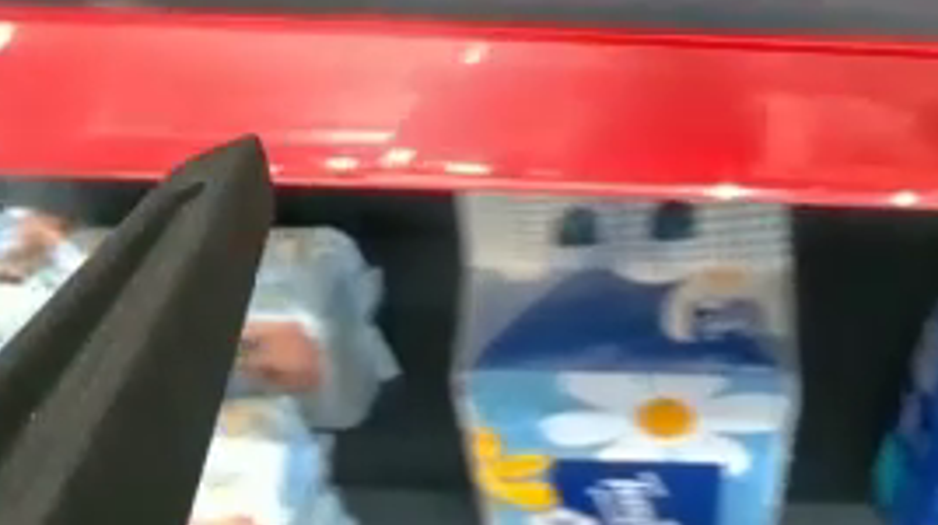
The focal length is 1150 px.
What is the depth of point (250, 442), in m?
0.545
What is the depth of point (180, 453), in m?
0.102
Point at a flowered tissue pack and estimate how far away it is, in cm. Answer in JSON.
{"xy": [631, 334], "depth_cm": 46.4}
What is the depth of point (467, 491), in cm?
64.1
